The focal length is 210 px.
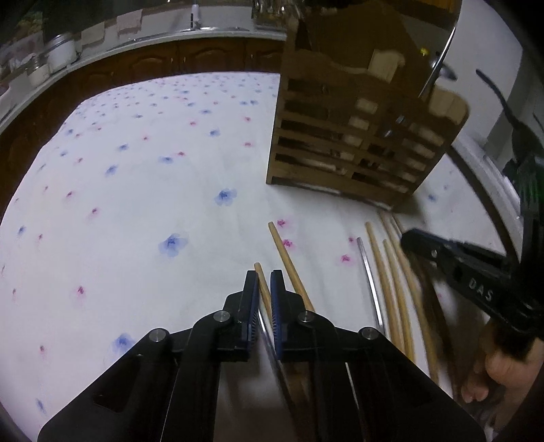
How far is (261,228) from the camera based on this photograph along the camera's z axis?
0.155 metres

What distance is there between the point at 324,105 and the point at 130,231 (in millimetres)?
165

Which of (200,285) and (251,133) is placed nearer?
(200,285)

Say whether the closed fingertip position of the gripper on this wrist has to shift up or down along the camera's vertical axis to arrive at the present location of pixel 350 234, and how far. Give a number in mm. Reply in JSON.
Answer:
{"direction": "up", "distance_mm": 26}

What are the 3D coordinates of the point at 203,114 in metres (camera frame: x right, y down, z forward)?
(-0.076, -0.142, 0.240)

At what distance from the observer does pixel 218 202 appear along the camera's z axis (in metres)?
0.163

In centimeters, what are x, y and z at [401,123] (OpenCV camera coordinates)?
(9.8, -7.0, 11.1)

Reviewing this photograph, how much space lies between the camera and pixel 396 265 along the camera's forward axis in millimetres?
150

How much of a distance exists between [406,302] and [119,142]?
1.100ft

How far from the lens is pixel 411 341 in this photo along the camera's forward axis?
111 millimetres

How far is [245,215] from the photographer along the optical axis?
6.28 inches

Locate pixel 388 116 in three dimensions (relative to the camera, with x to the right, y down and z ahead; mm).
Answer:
(86, -73, 110)

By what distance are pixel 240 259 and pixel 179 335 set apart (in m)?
0.074

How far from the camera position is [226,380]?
0.309 feet

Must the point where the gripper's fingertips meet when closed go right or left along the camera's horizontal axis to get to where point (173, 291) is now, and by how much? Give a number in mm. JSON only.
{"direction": "left", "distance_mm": 56}

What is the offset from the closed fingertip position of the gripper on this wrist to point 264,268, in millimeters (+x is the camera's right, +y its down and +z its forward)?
(2, -5, 7)

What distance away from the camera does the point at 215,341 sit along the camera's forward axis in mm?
68

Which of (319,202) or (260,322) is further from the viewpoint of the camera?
(319,202)

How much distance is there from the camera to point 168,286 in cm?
12.1

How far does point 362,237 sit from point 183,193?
0.504 feet

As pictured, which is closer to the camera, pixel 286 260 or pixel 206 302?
pixel 206 302

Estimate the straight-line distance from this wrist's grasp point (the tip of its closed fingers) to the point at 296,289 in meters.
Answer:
0.024

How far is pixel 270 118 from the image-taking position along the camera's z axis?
0.250 meters

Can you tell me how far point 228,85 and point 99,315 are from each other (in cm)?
37.4

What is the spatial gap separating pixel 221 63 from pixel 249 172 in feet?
3.428

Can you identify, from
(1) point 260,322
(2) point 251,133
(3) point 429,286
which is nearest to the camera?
(1) point 260,322

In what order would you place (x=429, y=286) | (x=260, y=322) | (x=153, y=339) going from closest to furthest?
(x=153, y=339) < (x=260, y=322) < (x=429, y=286)
